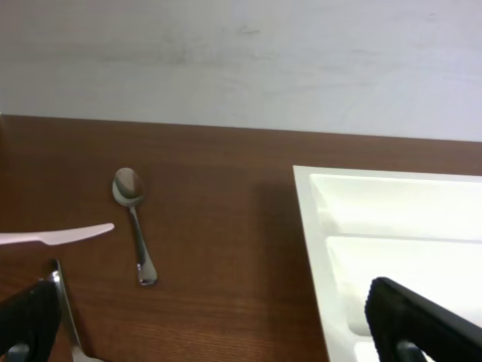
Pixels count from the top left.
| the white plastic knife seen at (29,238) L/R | left |
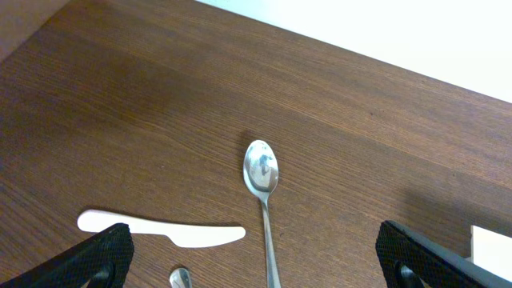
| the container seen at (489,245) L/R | right |
